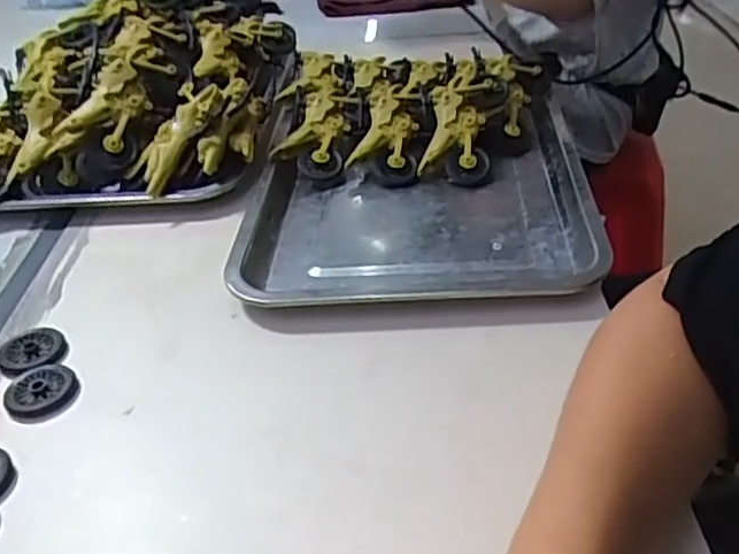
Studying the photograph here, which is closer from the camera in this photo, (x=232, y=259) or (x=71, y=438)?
(x=71, y=438)

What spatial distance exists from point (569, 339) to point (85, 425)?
29.0 cm

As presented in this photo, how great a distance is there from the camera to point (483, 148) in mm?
608

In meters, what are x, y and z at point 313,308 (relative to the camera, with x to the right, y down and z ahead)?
(-0.035, 0.020, 0.463)

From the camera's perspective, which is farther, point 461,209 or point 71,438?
point 461,209

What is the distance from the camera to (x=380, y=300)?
45.9 cm

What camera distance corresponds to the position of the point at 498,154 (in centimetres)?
62.0

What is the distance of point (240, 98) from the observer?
24.10 inches

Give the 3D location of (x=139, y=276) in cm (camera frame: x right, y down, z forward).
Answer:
(-16.5, -0.1, 54.0)

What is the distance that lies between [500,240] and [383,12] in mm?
587

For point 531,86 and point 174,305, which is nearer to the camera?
point 174,305

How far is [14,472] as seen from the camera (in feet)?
1.310

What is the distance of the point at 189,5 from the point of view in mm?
829

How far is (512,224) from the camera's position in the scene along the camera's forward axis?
54.1 centimetres

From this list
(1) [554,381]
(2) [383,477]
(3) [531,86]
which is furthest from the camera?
(3) [531,86]

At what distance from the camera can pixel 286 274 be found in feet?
1.698

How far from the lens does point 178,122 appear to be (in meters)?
0.600

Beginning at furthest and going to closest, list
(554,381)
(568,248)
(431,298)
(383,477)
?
(568,248) → (431,298) → (554,381) → (383,477)

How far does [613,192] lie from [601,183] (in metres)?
0.025

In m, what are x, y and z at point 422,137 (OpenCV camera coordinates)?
(0.049, -0.125, 0.628)

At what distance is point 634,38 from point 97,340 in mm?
853

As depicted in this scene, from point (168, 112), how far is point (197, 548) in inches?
15.39

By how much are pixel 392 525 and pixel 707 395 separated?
0.161m
